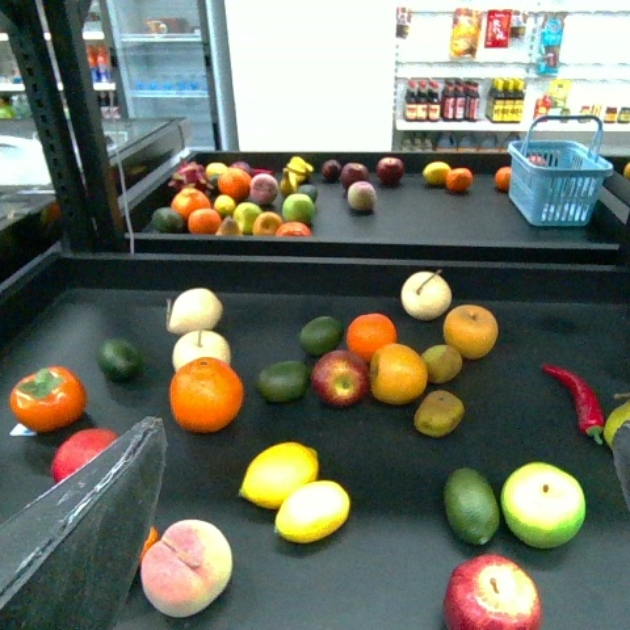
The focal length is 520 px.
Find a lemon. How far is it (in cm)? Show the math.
Position in the image: (278, 473)
Opposite edges: (245, 499), (310, 448)
Size in pixels = sqrt((310 - 245)^2 + (499 - 448)^2) = 83 px
Actual size: about 9.3 cm
Depth = focal length * actual size / size in pixels = 520 * 9.3 / 83 = 58.3 cm
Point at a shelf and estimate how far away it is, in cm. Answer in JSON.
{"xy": [526, 348], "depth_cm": 87.2}
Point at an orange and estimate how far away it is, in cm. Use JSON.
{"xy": [206, 393], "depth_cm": 66.2}
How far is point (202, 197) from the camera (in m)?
1.360
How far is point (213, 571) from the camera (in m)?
0.478
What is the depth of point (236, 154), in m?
1.800
